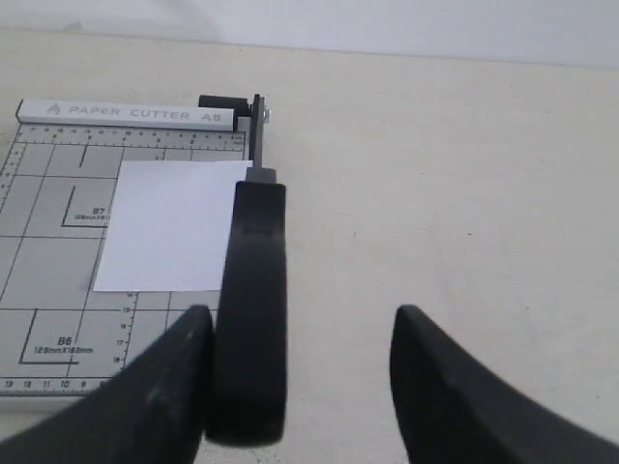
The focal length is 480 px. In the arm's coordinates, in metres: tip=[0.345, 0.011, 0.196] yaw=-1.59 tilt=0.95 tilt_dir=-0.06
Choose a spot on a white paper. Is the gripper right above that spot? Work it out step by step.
White paper: at (168, 231)
Going straight down, the gripper lands at: (280, 454)
Offset right in the image ≈ -0.083 m
Offset up in the image ≈ 0.131 m
Image right, in the arm's axes = (cos(yaw), sin(yaw)) = (cos(-1.59), sin(-1.59)) = (-0.019, -1.000)
Image up, in the arm's axes = (-sin(yaw), cos(yaw)) = (1.000, -0.019)
Move = offset right · image right + offset up · image up = -0.083 · (-0.019, -1.000) + 0.131 · (1.000, -0.019) = (0.133, 0.081) m
Goal = tip + move = (0.345, 0.011) + (0.133, 0.081) = (0.478, 0.092) m
Distance to move = √(0.133² + 0.081²) = 0.156 m
Lined up (within 0.02 m)? 0.156 ≥ 0.02, so no
